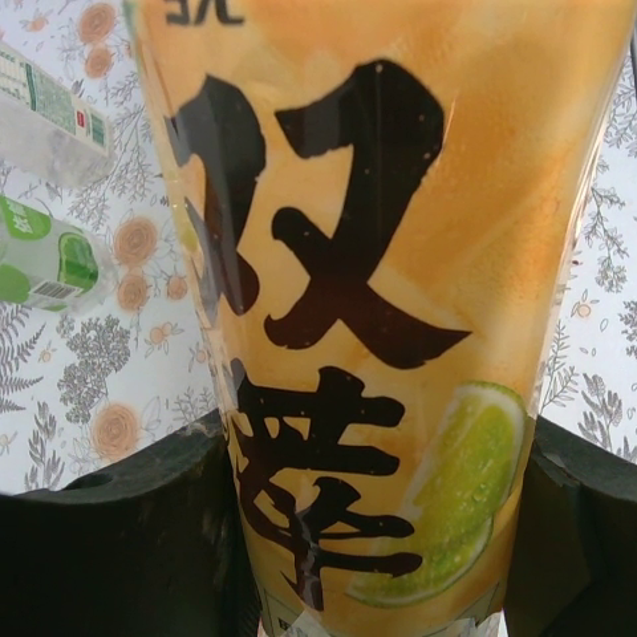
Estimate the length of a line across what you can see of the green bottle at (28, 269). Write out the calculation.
True size ≈ 6.4 cm
Edges: (21, 304), (40, 212)
Size in the image = √((40 − 21)² + (304 − 212)²) = 94 px
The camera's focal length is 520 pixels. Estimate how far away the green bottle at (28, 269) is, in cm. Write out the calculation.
Distance from the camera = focal length × true size ÷ size in the image = 520 × 6.4 ÷ 94 = 35.4 cm
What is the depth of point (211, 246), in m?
0.065
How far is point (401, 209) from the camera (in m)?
0.055
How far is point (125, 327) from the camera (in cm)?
39.9
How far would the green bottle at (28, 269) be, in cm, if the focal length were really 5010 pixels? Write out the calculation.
Distance from the camera = focal length × true size ÷ size in the image = 5010 × 6.4 ÷ 94 = 341.1 cm
